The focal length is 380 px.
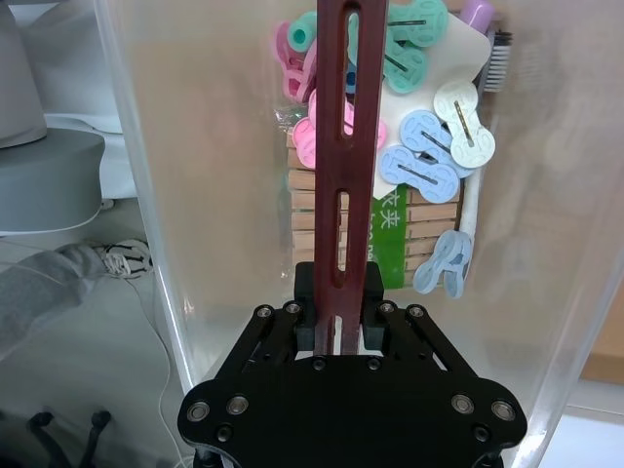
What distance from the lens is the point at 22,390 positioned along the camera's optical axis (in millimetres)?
1626

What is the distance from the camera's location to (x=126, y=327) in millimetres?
1282

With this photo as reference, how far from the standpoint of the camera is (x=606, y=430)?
30.8 cm

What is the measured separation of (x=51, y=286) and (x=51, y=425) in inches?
47.46

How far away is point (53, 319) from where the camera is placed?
0.895 metres

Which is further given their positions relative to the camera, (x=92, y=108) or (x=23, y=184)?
(x=92, y=108)

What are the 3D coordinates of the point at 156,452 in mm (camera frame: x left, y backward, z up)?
(640, -1584, -913)

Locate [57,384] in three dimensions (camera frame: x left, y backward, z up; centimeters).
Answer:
(102.9, -154.2, -61.1)

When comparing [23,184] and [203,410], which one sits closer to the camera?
[203,410]

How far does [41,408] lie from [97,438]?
323 mm

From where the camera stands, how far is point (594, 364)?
12.73 inches

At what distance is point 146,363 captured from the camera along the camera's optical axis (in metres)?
1.343

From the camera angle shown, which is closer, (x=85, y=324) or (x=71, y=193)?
(x=71, y=193)

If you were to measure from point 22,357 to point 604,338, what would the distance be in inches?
74.14

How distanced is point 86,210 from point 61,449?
72.00 inches

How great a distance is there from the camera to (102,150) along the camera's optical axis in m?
0.402

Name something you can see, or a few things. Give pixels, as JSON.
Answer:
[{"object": "bar", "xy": [336, 145]}]

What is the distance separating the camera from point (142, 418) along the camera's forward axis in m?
1.503
